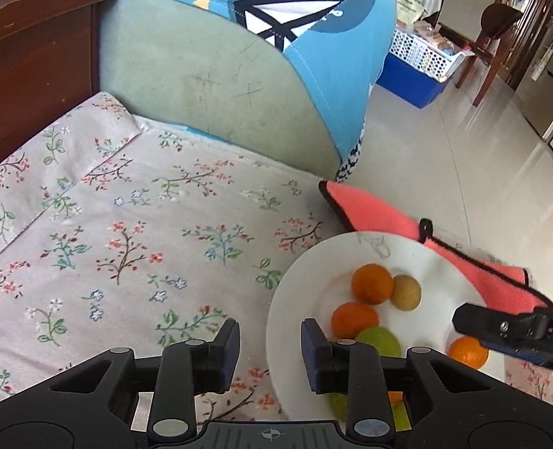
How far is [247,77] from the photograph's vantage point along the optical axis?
32.7 cm

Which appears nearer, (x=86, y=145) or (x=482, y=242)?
(x=86, y=145)

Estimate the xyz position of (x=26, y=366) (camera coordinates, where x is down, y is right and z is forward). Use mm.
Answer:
(88, -160, 162)

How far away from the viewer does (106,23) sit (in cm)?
31.0

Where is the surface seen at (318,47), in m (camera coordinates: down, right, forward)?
(-0.165, 0.039, 0.288)

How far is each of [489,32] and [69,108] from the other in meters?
2.427

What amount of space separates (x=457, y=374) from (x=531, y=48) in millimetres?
4894

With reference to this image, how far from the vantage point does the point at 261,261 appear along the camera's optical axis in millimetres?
274

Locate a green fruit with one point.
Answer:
(377, 341)

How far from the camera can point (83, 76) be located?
31.8cm

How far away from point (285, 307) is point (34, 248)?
20.2cm

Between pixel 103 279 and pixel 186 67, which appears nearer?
pixel 103 279

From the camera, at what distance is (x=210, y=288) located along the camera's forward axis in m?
0.245

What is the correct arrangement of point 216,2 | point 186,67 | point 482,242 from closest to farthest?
point 216,2
point 186,67
point 482,242

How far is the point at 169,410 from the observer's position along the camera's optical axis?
0.211 ft

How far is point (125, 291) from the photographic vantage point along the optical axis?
222 millimetres

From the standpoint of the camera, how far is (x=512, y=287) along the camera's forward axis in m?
0.257

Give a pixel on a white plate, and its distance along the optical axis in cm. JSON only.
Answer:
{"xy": [423, 259], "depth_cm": 28.5}

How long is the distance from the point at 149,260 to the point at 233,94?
198 mm
